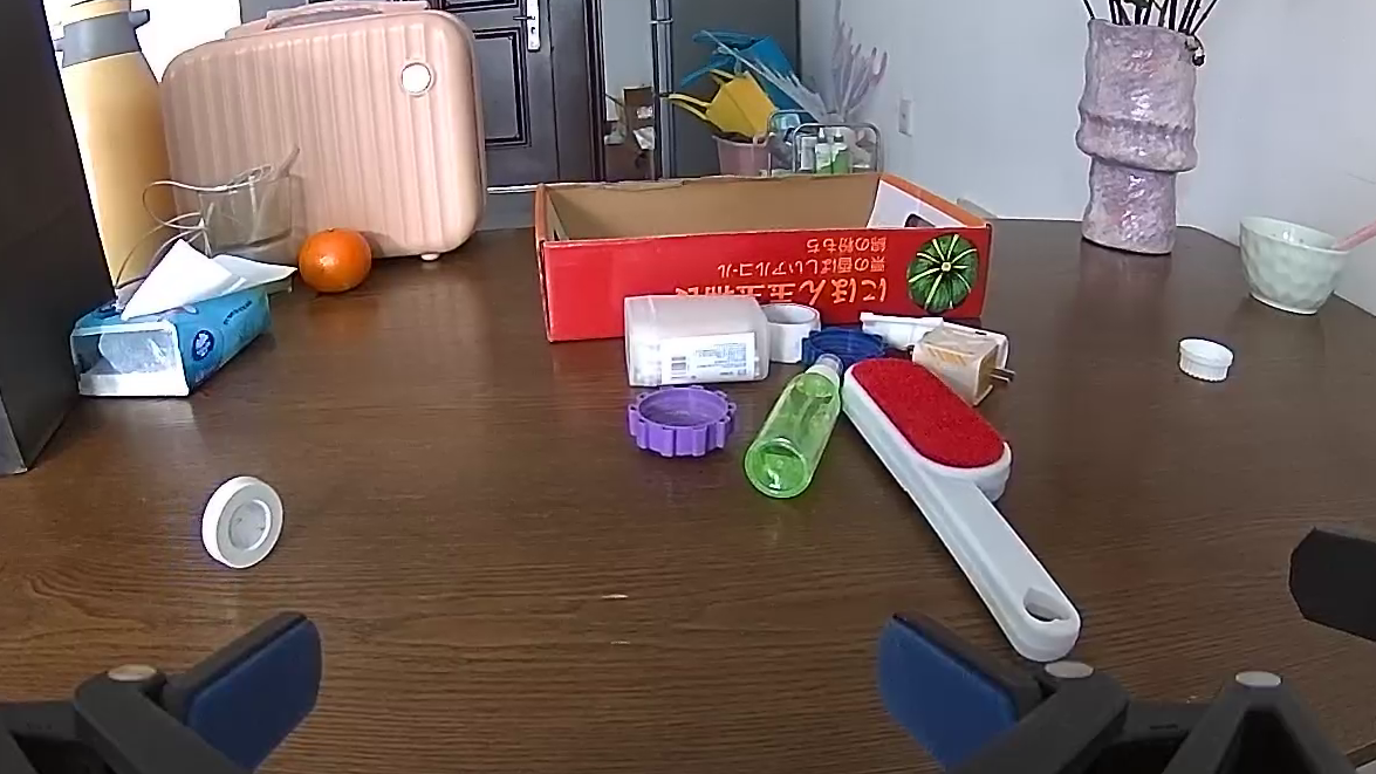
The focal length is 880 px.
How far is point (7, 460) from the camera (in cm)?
44.8
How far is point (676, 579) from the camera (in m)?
0.350
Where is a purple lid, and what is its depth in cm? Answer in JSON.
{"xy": [688, 419], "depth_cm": 46.3}
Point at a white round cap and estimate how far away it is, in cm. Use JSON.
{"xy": [245, 509], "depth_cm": 36.0}
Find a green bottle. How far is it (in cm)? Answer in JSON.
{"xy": [785, 456], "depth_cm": 39.6}
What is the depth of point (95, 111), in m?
0.730
